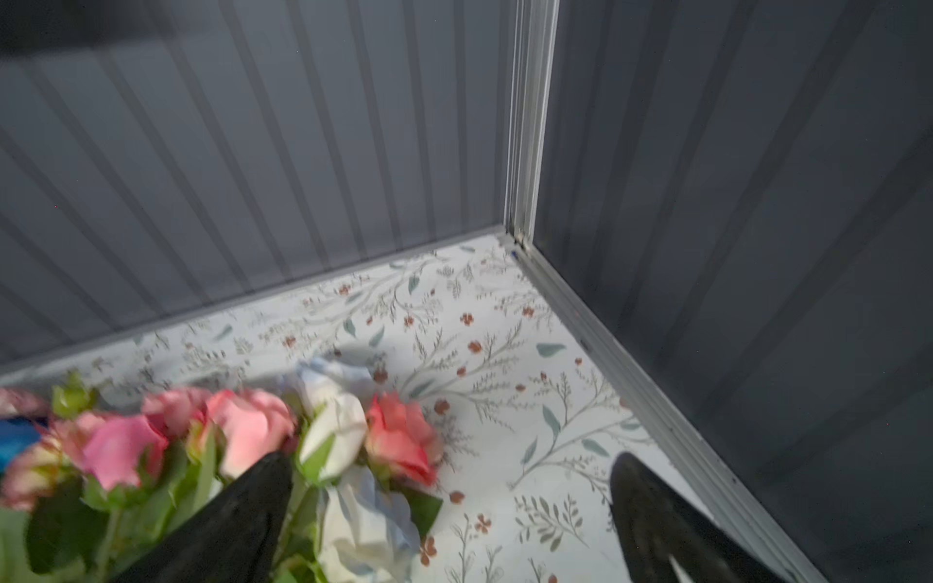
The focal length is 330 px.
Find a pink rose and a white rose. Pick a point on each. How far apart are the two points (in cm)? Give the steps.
Pink rose: at (403, 442), depth ≈ 24.2 cm
White rose: at (367, 541), depth ≈ 19.9 cm
Gap across the image ≈ 4.0 cm
Depth gap = 24.2 - 19.9 = 4.3 cm
Distance = sqrt(gap across the image^2 + depth gap^2) = sqrt(4.0^2 + 4.3^2) = 5.9 cm
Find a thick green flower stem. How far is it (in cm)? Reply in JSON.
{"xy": [102, 561], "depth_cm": 21.9}
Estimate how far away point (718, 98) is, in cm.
23.0
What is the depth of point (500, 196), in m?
0.527
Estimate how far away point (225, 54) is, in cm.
31.7
